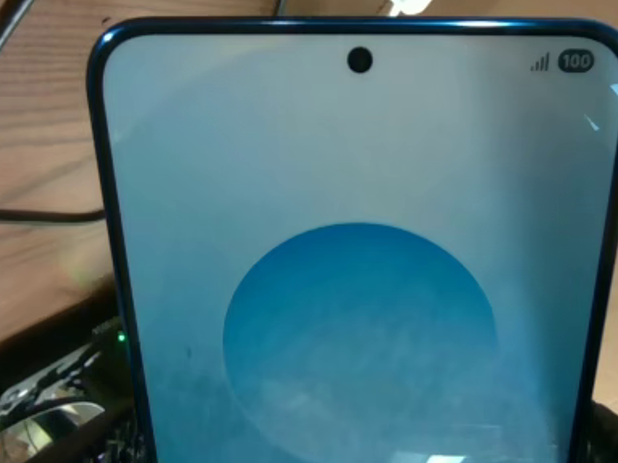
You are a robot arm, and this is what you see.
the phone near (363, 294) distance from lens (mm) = 77
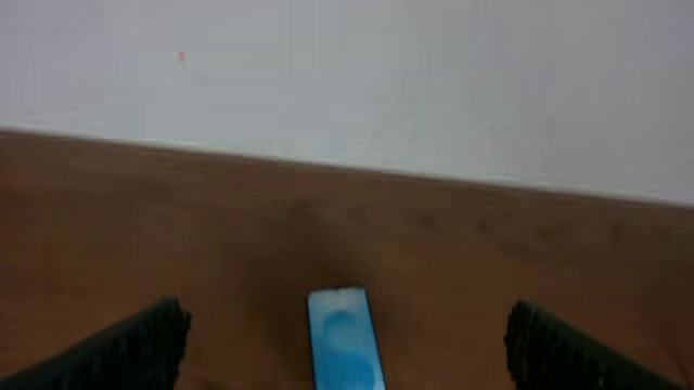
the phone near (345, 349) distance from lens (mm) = 392
